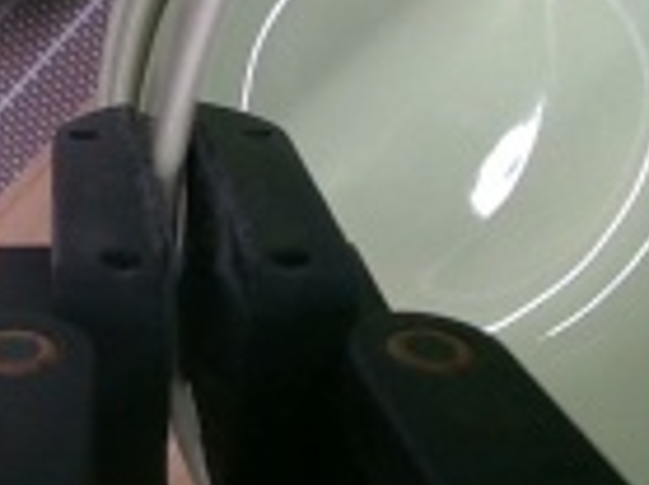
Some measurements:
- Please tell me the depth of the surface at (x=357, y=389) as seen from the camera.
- The camera depth at the surface at (x=357, y=389) is 7.5 centimeters.
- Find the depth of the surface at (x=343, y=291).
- Relative to the camera, the surface at (x=343, y=291) sits at a depth of 8.1 centimeters.
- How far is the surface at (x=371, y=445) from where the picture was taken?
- The surface at (x=371, y=445) is at a depth of 7.3 centimeters.
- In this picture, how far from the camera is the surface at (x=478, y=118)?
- The surface at (x=478, y=118) sits 19.8 centimeters from the camera.
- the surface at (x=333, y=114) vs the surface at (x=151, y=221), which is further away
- Given the surface at (x=333, y=114) and the surface at (x=151, y=221), the farther one from the lens is the surface at (x=333, y=114).
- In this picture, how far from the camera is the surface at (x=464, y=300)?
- The surface at (x=464, y=300) lies at roughly 20.4 centimeters from the camera.
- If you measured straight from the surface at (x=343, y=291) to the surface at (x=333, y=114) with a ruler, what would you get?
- Measured in 3D, the distance from the surface at (x=343, y=291) to the surface at (x=333, y=114) is 11.2 centimeters.
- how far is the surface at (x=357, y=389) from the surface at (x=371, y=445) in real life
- distance from the surface at (x=371, y=445) to the surface at (x=357, y=389) is roughly 0.4 centimeters
